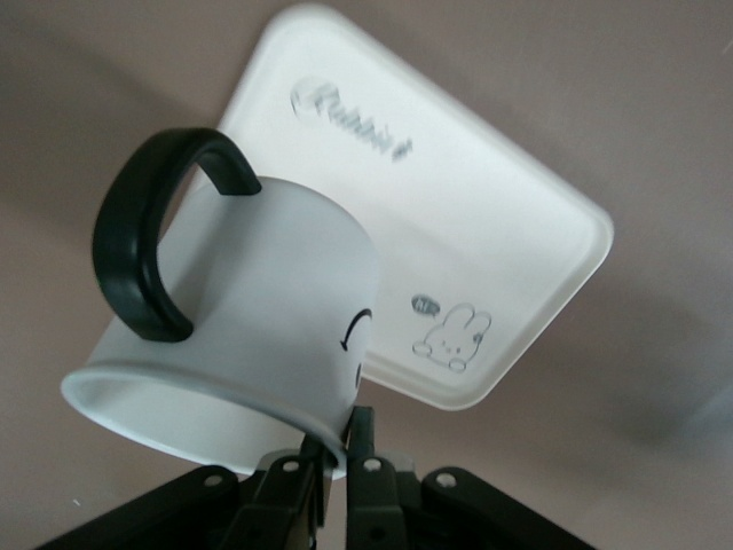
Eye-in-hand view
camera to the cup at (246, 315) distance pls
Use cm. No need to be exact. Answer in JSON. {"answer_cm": 12}
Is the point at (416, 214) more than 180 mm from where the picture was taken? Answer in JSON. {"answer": true}
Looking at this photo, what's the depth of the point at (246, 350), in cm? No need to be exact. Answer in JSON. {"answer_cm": 12}
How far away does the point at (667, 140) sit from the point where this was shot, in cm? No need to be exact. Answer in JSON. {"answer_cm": 33}
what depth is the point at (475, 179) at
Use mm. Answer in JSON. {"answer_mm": 326}
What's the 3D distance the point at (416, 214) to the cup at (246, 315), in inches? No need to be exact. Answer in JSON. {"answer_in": 9}
